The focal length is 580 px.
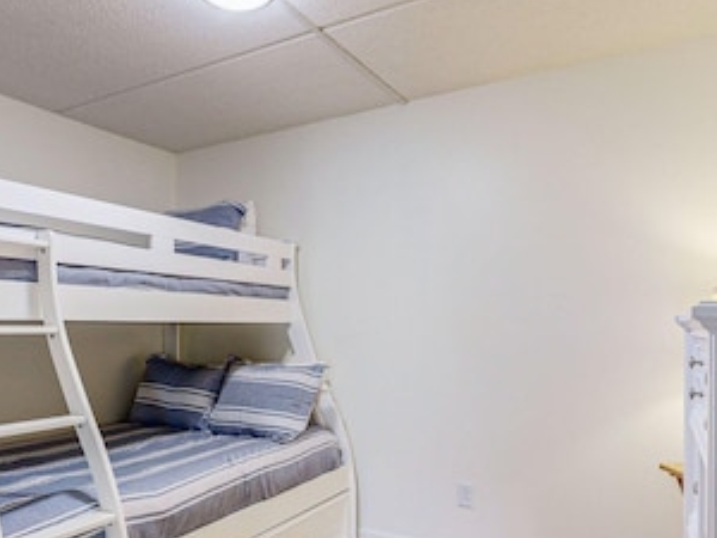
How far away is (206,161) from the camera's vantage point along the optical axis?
3.56 m

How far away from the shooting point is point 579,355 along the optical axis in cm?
248

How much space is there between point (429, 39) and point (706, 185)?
1206mm

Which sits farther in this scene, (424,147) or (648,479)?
(424,147)

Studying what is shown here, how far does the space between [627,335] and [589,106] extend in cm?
97

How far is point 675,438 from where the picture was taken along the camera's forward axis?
89.9 inches

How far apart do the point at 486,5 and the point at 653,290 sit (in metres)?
1.26

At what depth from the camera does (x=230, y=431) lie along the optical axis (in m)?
2.66

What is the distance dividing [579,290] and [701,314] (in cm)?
173

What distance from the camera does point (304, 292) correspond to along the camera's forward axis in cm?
316

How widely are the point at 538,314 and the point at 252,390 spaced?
4.50 ft

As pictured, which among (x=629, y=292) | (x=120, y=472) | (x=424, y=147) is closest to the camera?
(x=120, y=472)

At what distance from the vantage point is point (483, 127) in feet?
9.09

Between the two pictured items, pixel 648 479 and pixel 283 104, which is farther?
pixel 283 104

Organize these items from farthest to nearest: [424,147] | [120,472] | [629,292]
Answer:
[424,147] → [629,292] → [120,472]

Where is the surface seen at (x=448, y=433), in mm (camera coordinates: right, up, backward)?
(420, -792, -2710)

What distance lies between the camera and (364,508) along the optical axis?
2.86m

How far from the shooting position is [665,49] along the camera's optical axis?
2.44 meters

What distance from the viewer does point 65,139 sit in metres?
3.05

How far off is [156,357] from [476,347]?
1.77m

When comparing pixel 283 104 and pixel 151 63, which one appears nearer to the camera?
pixel 151 63

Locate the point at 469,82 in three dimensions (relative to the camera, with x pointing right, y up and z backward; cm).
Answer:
(49, 83, -275)

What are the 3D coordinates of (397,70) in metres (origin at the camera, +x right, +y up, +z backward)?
(0.16, 0.84, -2.62)
